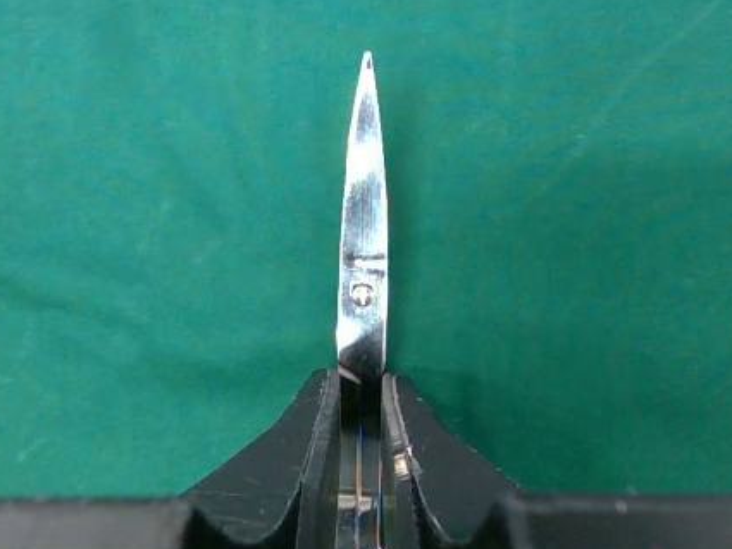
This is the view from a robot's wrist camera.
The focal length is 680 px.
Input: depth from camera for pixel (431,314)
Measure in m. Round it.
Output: 0.15m
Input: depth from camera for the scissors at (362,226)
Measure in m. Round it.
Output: 0.14m
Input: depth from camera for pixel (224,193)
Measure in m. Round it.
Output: 0.16m
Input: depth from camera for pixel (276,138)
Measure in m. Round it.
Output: 0.16m
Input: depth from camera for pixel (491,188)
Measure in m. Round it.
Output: 0.15m
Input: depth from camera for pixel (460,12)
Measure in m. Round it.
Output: 0.15m
